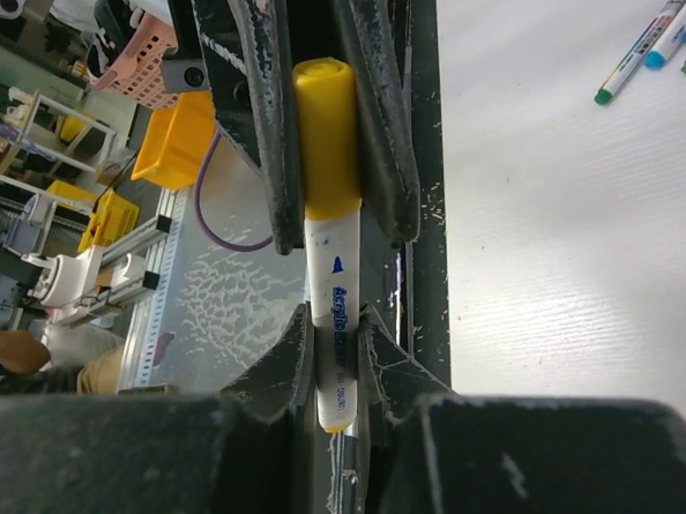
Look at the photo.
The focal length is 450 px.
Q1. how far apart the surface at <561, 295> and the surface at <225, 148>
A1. Roughly 60.5 centimetres

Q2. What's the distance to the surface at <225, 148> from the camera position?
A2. Roughly 75.7 centimetres

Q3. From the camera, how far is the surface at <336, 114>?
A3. Roughly 8.1 centimetres

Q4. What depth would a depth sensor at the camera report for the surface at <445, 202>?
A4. Roughly 40.4 centimetres

